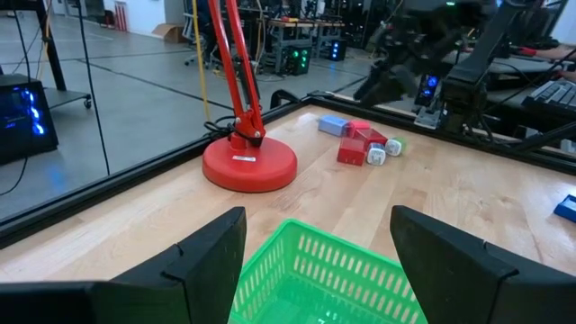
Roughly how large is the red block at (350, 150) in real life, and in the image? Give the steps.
Physical size ~ 4.3 cm
Edge pixels: (339, 148), (364, 153)
Size in the image = sqrt((364 - 339)**2 + (153 - 148)**2) = 25 px
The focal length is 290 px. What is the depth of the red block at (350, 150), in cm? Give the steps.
Distance from the camera = focal length * physical size / size in the image = 290 * 4.3 / 25 = 49.9 cm
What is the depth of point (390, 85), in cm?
49.6
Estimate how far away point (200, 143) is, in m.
0.477
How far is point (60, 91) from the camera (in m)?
2.743
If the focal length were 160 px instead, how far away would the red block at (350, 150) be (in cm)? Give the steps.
Distance from the camera = focal length * physical size / size in the image = 160 * 4.3 / 25 = 27.5 cm
